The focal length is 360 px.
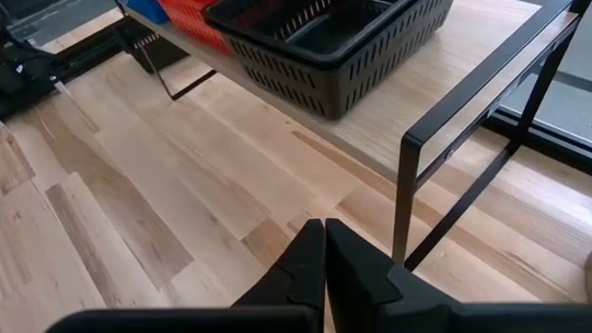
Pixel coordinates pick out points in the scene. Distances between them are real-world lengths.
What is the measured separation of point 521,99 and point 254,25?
1.058ft

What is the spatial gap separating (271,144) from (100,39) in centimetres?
46.7

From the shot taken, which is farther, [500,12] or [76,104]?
[76,104]

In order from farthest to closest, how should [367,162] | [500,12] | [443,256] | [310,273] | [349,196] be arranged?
[349,196] > [443,256] > [500,12] > [367,162] > [310,273]

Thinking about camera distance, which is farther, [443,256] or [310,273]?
[443,256]

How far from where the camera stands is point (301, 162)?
411 mm

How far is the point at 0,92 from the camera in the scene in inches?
22.44

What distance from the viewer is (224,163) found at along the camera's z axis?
43.1 centimetres

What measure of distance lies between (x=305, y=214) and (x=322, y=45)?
0.168 m

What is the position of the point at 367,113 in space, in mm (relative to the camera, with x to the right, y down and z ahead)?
(45, -34, 228)

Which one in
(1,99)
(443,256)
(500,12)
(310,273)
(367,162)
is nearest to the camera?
(310,273)

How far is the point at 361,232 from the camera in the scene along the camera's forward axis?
0.341 metres

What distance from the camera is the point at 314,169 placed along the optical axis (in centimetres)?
40.1

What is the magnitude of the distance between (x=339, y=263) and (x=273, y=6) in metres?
0.229

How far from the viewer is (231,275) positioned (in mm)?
335

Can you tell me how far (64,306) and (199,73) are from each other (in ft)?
1.209

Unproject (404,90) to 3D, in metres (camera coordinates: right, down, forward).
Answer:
(0.072, -0.050, 0.237)

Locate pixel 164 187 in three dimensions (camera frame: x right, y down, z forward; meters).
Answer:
(-0.157, 0.026, 0.422)

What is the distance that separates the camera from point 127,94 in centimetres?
56.3

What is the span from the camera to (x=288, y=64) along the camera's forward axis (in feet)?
0.662

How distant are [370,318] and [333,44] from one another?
0.821ft

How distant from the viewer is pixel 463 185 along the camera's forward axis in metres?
0.355

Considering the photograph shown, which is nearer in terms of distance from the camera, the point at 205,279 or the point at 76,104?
the point at 205,279
